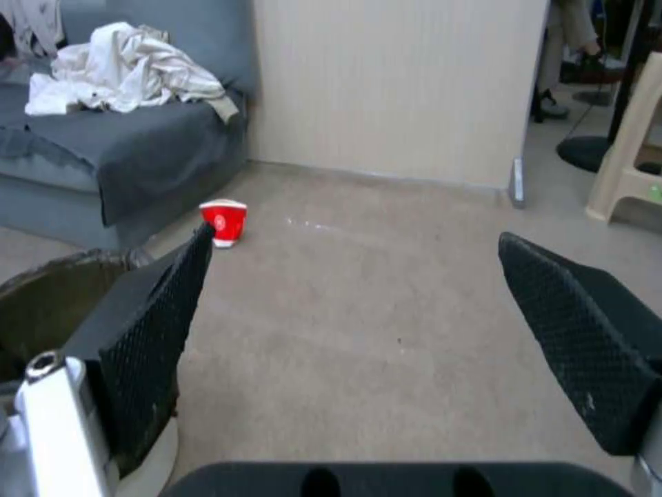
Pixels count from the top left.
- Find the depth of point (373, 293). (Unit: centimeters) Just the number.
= 89.6
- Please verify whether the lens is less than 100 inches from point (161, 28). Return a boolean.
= true
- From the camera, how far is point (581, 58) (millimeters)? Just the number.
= 1888
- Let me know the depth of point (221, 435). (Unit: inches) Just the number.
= 23.8
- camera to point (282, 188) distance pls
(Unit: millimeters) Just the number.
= 1406
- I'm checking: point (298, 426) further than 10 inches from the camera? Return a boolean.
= true
